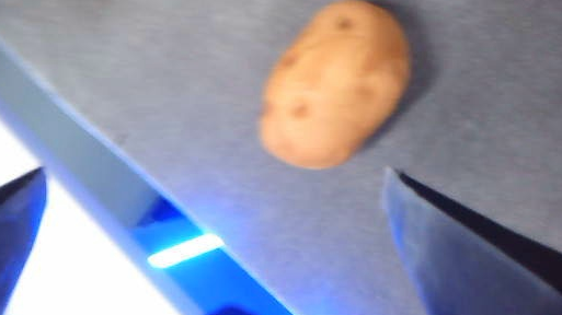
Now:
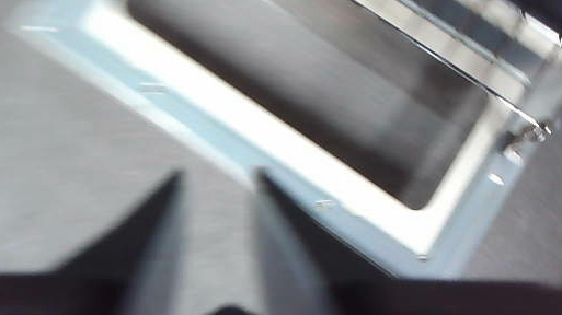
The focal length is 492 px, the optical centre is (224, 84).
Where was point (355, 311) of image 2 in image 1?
on the gripper
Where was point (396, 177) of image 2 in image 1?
out of view
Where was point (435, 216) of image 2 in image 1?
out of view
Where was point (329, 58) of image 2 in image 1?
out of view
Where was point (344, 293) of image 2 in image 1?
on the gripper
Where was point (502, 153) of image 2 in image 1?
out of view
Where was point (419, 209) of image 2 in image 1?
out of view
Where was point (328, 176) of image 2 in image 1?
out of view
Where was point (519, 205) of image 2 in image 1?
out of view
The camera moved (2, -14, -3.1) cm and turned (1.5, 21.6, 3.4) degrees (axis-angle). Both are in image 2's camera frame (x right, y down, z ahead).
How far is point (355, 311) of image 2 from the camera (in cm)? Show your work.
In image 1: it moves with the camera, so can't triangulate
Depth: about 5.9 cm
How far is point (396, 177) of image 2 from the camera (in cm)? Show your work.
In image 1: out of view, so can't triangulate
Depth: about 32.9 cm
